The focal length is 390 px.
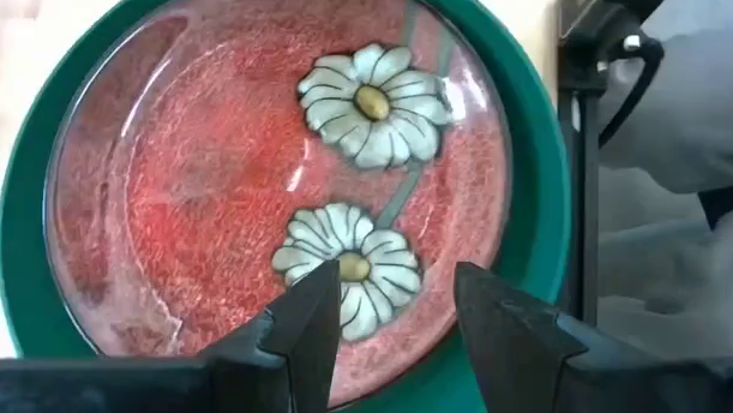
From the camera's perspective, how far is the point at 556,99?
203 mm

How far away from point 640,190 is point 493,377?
0.539 feet

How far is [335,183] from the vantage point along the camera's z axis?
19.5 cm

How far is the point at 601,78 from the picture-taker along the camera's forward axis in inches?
7.69

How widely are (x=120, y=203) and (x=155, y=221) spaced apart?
0.067 feet

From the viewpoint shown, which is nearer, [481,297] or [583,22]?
[481,297]

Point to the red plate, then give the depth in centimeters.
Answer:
(276, 180), 19.9 centimeters

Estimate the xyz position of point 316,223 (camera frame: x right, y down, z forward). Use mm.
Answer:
(-25, 9, 192)

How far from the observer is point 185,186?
7.89 inches

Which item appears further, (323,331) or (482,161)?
(482,161)

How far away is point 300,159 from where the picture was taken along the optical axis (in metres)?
0.199

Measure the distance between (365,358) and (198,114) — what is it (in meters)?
0.150

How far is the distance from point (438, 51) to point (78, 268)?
20.5cm

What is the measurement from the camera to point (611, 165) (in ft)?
0.642

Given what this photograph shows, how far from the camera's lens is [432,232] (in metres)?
0.180

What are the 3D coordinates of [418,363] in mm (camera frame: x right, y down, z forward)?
(22, 68, 167)

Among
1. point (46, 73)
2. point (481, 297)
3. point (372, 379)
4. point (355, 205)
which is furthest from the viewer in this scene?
point (46, 73)

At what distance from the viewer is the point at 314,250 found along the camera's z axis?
18.9cm
